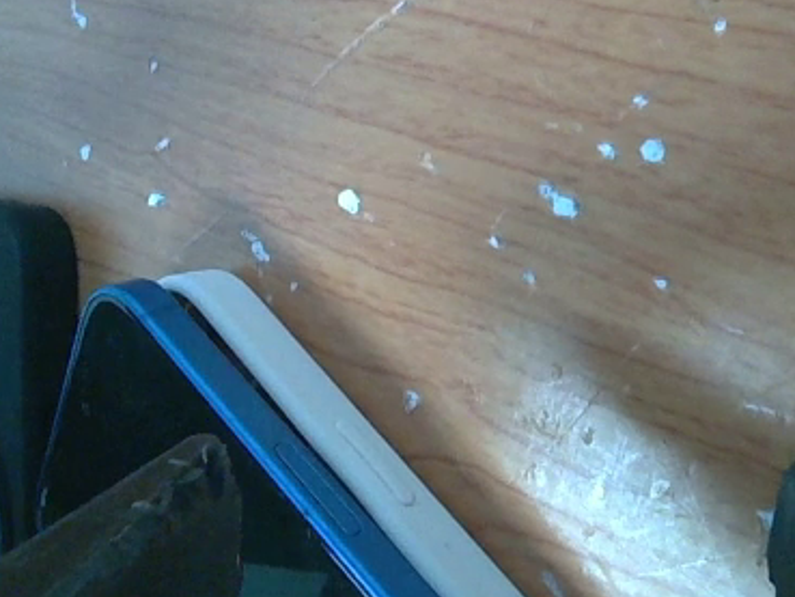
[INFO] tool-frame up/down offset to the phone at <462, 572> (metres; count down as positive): +0.03
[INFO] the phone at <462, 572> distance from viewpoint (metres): 0.12
